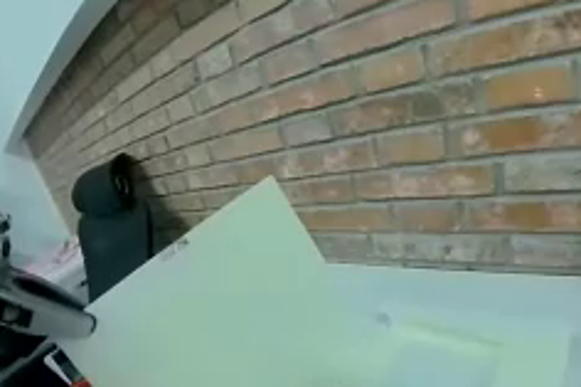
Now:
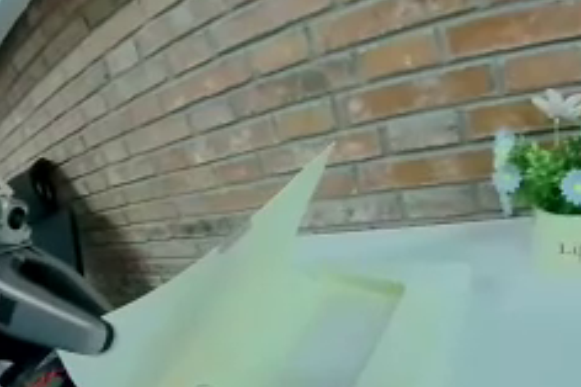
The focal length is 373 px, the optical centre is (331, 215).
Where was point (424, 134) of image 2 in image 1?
[546, 175]
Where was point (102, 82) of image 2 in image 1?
[191, 84]
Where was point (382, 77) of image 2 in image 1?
[507, 108]
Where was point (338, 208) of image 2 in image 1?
[435, 243]
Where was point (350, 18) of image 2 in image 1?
[476, 39]
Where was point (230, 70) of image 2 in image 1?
[332, 84]
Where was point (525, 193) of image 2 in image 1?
out of view
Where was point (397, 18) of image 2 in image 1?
[531, 44]
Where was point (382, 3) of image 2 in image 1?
[515, 26]
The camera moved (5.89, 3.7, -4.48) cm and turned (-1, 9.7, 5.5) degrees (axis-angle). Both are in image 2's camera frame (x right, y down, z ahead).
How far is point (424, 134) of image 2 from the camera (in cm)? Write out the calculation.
In image 1: (546, 175)
Lens distortion: too large to triangulate
Depth by eye ≈ 54.4 cm
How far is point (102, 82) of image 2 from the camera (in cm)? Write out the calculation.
In image 1: (191, 84)
Lens distortion: too large to triangulate
Depth by eye ≈ 75.2 cm
